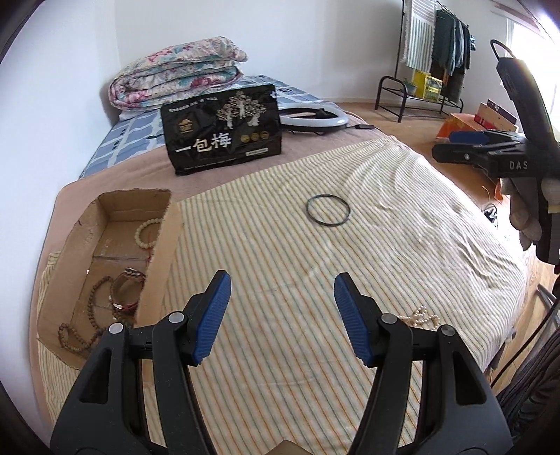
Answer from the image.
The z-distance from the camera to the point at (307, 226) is 30.8 centimetres.
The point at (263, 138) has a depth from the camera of 41.1 centimetres.
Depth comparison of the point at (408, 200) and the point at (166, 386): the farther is the point at (408, 200).
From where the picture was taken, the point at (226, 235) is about 29.6 centimetres away.
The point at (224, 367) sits 17.8 centimetres from the camera.
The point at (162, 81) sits 78.4 centimetres from the camera.
